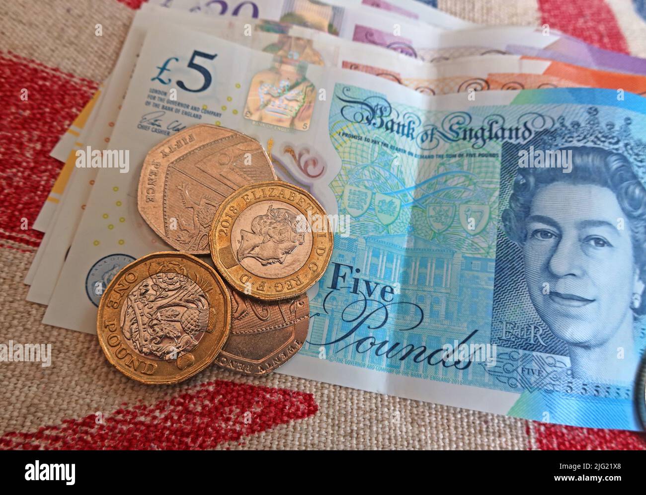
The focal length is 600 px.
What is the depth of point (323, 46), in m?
0.134
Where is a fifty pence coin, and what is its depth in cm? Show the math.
Position in the image: (196, 181)
Edges: (150, 225), (247, 135)
Apparent span = sqrt((247 - 150)^2 + (225 - 135)^2) = 132 px
Real span: about 2.6 cm
Depth = focal length * real span / apparent span = 600 * 2.6 / 132 = 11.8 cm
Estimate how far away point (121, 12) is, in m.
0.137
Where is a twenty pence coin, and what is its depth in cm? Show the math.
Position in the image: (264, 333)
Edges: (219, 366), (308, 301)
Apparent span = sqrt((308 - 219)^2 + (366 - 301)^2) = 110 px
Real span: about 2.1 cm
Depth = focal length * real span / apparent span = 600 * 2.1 / 110 = 11.5 cm
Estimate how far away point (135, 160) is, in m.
0.121
